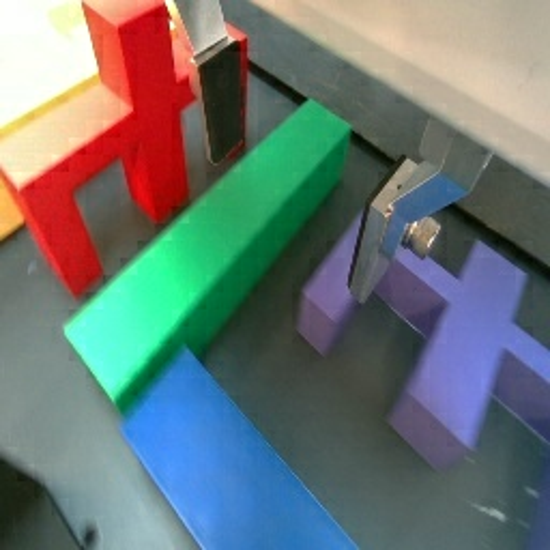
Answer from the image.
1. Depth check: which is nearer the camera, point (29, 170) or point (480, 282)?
point (29, 170)
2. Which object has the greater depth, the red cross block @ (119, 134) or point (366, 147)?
point (366, 147)
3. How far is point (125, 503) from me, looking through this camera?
roughly 154 millimetres
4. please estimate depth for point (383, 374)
roughly 193 millimetres
